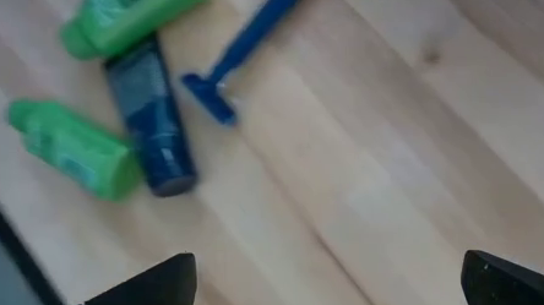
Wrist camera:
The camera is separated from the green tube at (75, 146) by 237 mm.
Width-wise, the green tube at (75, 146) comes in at 34 mm.
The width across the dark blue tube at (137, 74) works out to 30 mm.
